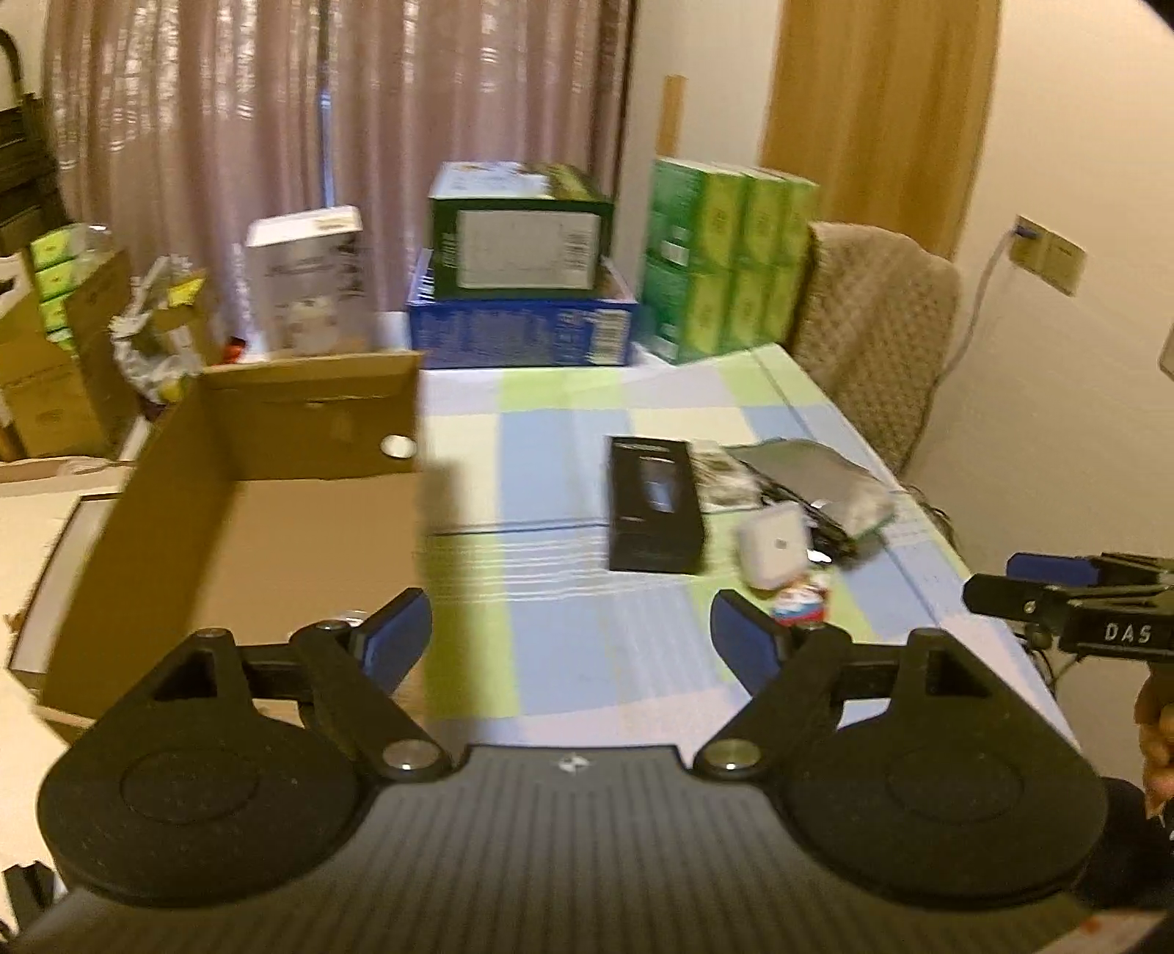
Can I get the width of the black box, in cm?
around 8 cm

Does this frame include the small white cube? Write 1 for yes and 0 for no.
1

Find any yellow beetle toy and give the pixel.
I can't see the yellow beetle toy here.

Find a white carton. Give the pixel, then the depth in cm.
309,279, 56 cm

